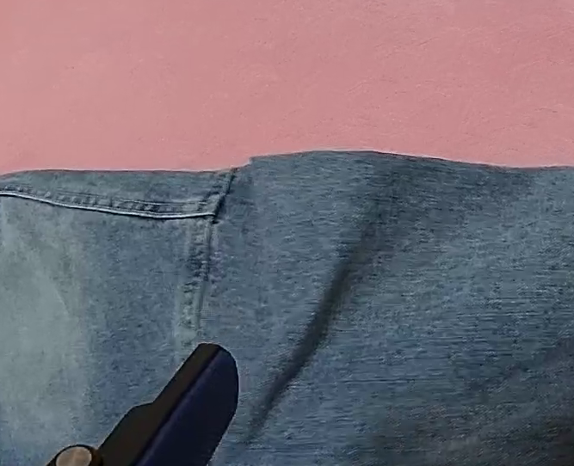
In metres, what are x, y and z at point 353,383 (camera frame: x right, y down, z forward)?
(0.023, 0.058, 0.197)

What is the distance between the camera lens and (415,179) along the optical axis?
214 millimetres

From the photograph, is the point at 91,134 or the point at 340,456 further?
the point at 91,134

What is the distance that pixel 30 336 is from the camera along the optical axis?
0.262m

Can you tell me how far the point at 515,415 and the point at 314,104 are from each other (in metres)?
0.183

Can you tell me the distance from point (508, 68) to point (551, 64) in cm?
2.4

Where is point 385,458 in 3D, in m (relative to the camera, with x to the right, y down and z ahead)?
(0.032, 0.083, 0.181)

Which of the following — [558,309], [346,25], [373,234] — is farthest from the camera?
[346,25]

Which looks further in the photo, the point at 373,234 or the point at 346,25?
the point at 346,25

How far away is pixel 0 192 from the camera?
0.310 metres

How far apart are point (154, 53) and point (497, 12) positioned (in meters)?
0.221

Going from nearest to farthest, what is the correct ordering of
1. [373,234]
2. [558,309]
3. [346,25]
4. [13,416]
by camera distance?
[558,309], [373,234], [13,416], [346,25]

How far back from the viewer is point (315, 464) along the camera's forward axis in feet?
0.615

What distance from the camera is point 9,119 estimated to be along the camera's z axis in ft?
1.159

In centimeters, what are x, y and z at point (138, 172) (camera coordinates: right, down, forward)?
(-8.4, -3.2, 28.6)

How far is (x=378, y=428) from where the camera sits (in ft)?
0.614

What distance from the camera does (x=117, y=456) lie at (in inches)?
3.19

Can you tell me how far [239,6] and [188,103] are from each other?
3.30 inches

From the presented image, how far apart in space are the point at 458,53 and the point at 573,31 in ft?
0.232

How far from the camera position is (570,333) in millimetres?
179

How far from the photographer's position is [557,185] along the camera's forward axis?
0.664 feet

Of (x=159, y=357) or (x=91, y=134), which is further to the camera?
(x=91, y=134)

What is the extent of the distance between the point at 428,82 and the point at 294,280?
0.424ft
